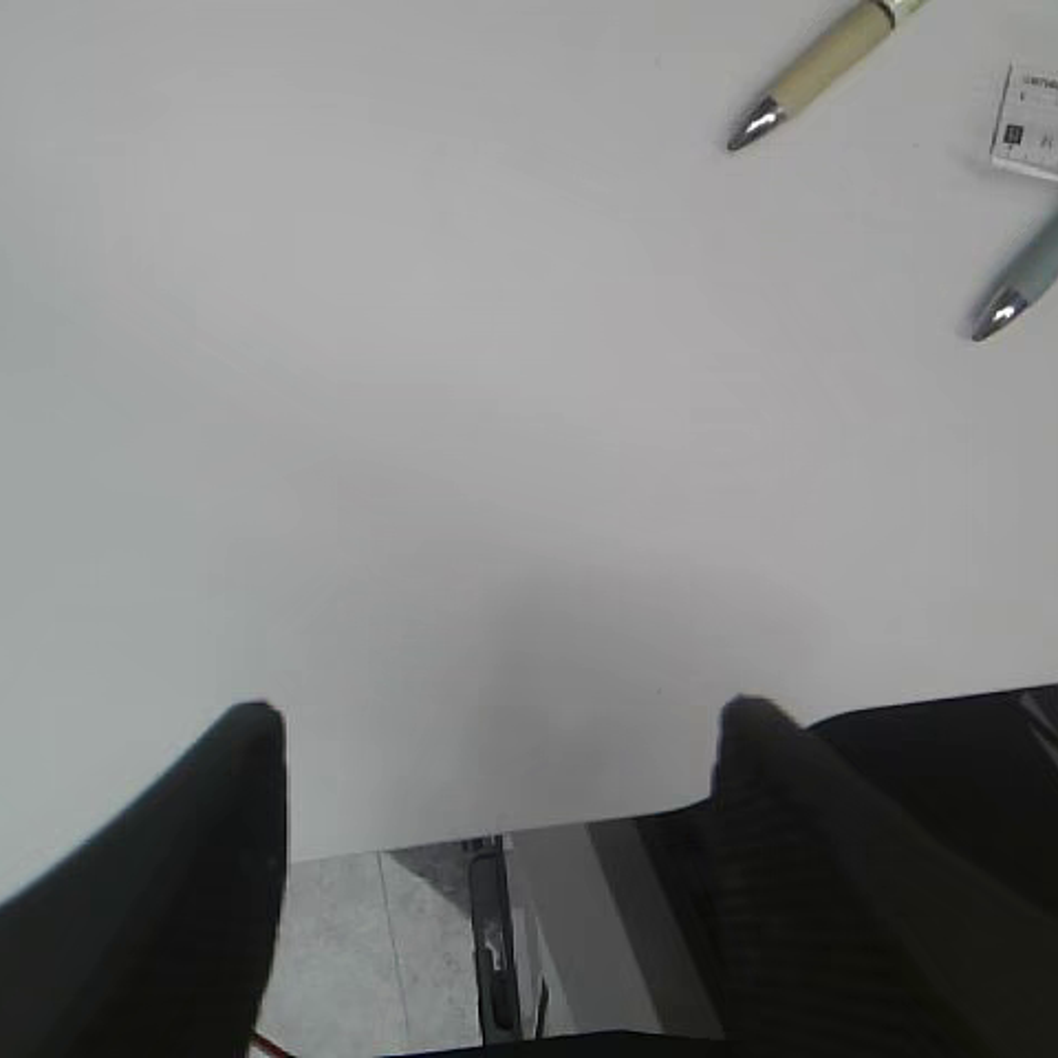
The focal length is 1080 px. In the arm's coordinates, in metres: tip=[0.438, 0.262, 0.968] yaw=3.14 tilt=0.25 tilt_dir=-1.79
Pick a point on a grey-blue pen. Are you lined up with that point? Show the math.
Grey-blue pen: at (1050, 265)
Spot straight below the gripper: (453, 515)
Offset right in the image ≈ 0.173 m
Offset up in the image ≈ 0.074 m
Image right, in the arm's axes = (cos(yaw), sin(yaw)) = (cos(3.14), sin(3.14)) = (-1.000, 0.002)
Image up, in the arm's axes = (-sin(yaw), cos(yaw)) = (-0.002, -1.000)
Move = offset right × image right + offset up × image up = 0.173 × (-1.000, 0.002) + 0.074 × (-0.002, -1.000) = (-0.173, -0.074) m
Target = tip + move = (0.438, 0.262) + (-0.173, -0.074) = (0.265, 0.188) m
Length of the move = √((-0.173)² + (-0.074)²) = 0.188 m
Lined up (within 0.02 m)? 0.188 ≥ 0.02, so no
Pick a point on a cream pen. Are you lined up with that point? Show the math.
Cream pen: at (829, 73)
Spot straight below the gripper: (453, 515)
Offset right in the image ≈ 0.105 m
Offset up in the image ≈ 0.127 m
Image right, in the arm's axes = (cos(yaw), sin(yaw)) = (cos(3.14), sin(3.14)) = (-1.000, 0.002)
Image up, in the arm's axes = (-sin(yaw), cos(yaw)) = (-0.002, -1.000)
Move = offset right × image right + offset up × image up = 0.105 × (-1.000, 0.002) + 0.127 × (-0.002, -1.000) = (-0.105, -0.127) m
Target = tip + move = (0.438, 0.262) + (-0.105, -0.127) = (0.333, 0.135) m
Length of the move = √((-0.105)² + (-0.127)²) = 0.165 m
Lined up (within 0.02 m)? 0.165 ≥ 0.02, so no
